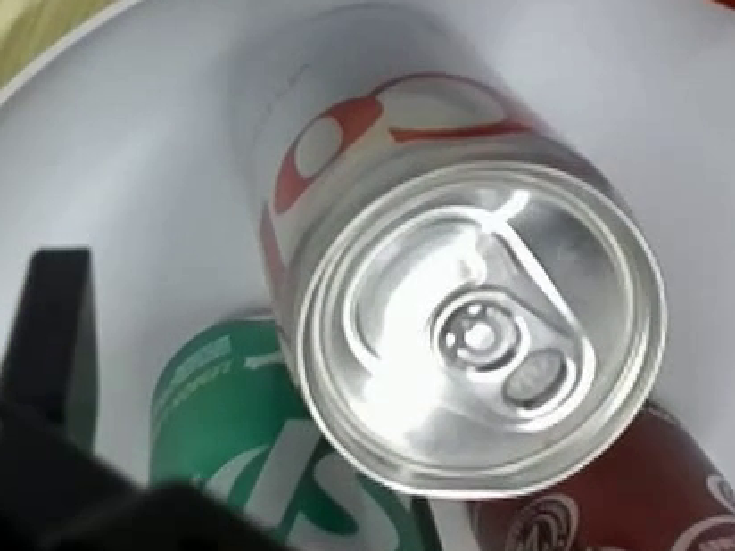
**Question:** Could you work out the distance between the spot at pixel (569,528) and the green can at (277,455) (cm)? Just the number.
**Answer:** 7.2

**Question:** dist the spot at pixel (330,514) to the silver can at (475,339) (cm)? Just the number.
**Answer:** 5.1

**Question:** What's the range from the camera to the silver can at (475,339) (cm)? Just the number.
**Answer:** 19.4

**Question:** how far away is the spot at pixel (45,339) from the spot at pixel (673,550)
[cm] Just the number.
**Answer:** 16.8

